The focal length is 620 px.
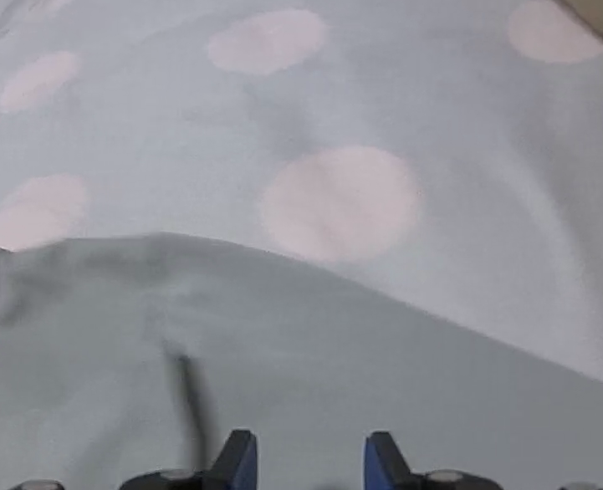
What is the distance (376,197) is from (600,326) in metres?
0.12

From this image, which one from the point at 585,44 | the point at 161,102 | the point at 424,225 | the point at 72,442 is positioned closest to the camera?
the point at 72,442

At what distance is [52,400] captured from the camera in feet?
0.85

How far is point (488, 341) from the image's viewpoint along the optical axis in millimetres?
232

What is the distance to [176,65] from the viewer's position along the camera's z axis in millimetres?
396

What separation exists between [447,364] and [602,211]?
103 millimetres

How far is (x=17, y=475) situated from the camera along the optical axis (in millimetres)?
238

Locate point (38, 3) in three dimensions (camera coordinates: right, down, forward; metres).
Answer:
(-0.250, -0.235, 0.535)

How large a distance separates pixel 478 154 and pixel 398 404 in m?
0.13

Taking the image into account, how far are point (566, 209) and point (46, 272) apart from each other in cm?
24.1

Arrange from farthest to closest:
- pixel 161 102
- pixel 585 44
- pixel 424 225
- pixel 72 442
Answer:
pixel 161 102
pixel 585 44
pixel 424 225
pixel 72 442

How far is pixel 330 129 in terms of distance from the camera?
0.32m

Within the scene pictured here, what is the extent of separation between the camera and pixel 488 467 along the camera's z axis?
0.20m

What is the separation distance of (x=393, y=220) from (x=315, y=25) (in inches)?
6.87

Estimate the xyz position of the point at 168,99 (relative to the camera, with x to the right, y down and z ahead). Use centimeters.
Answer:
(-8.1, -9.0, 37.6)

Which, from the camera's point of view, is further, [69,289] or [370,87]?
[370,87]

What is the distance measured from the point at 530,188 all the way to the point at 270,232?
12.1 centimetres

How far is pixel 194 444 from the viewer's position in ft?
0.76

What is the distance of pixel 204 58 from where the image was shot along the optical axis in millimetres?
394

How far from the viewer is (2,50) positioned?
0.49 m

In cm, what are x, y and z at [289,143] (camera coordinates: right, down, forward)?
(-0.6, -5.3, 32.5)

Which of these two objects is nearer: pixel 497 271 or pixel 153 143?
pixel 497 271

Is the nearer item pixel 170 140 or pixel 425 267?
pixel 425 267
